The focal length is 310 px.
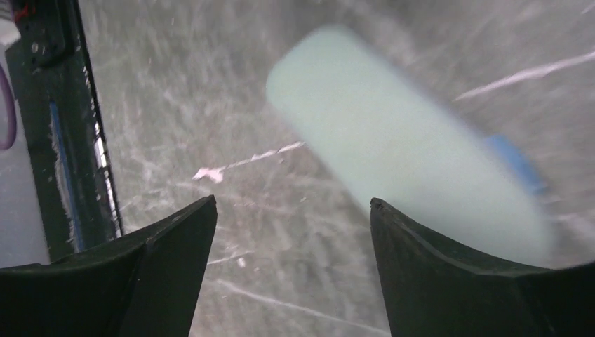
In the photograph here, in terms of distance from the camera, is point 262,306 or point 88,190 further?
point 88,190

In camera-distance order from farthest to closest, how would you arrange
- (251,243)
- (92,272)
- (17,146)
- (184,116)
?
(17,146), (184,116), (251,243), (92,272)

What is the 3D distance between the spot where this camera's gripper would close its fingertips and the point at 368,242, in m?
0.103

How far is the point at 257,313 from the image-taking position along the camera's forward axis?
263 millimetres

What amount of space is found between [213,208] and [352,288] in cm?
13.8

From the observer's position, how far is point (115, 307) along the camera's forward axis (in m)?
0.072

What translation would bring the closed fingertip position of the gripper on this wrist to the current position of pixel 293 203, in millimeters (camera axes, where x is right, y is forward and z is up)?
(-2, 99, -11)

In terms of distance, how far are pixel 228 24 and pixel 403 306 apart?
259 millimetres

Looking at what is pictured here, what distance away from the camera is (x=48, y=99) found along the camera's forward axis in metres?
0.350

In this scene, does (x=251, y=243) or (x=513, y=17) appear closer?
(x=513, y=17)

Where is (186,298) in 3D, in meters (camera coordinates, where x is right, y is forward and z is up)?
(-0.044, 0.113, -0.049)

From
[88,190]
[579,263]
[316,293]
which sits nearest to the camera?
[579,263]

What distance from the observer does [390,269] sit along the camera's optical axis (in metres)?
0.112

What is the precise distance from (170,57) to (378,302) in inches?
11.14

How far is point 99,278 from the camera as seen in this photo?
6.6cm

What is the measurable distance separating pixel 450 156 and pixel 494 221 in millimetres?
50

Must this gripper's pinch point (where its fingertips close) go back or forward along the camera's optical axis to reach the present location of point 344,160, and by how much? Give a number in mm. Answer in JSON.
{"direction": "forward", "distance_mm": 84}

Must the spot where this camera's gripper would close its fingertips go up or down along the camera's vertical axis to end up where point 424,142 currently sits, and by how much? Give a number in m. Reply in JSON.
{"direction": "up", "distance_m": 0.036}

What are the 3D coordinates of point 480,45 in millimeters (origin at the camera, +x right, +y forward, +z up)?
(118, 199, 80)

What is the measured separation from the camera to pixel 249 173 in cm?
26.2

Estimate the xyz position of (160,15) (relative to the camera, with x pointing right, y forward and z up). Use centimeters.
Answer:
(-13.9, 29.4, 14.7)

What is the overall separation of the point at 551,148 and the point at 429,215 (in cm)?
8.4

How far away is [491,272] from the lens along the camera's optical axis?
0.201 feet

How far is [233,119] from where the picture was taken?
0.267 meters

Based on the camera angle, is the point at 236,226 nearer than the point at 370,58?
No

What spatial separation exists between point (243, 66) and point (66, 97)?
23.1 centimetres

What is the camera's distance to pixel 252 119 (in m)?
0.260
